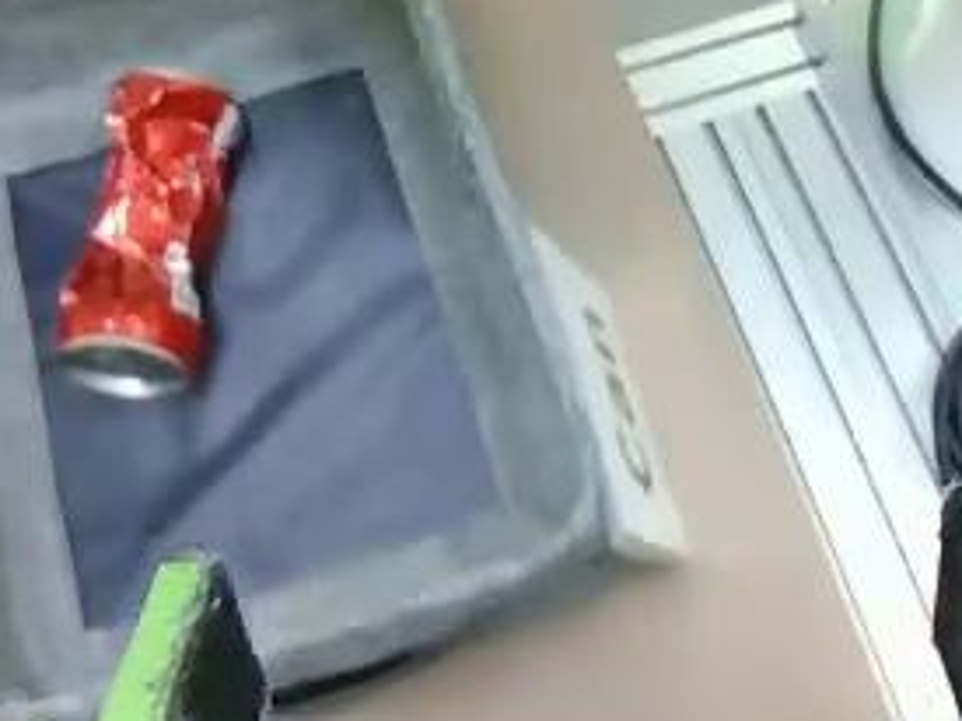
Can u tell how long the crushed red can is
(a) 459 millimetres
(b) 296 millimetres
(c) 122 millimetres
(d) 190 millimetres
c
gripper aperture needed for the crushed red can?
(a) 16 millimetres
(b) 47 millimetres
(c) 28 millimetres
b
Quick one: depth of the crushed red can?
(a) 434 millimetres
(b) 1686 millimetres
(c) 855 millimetres
(d) 3322 millimetres
a
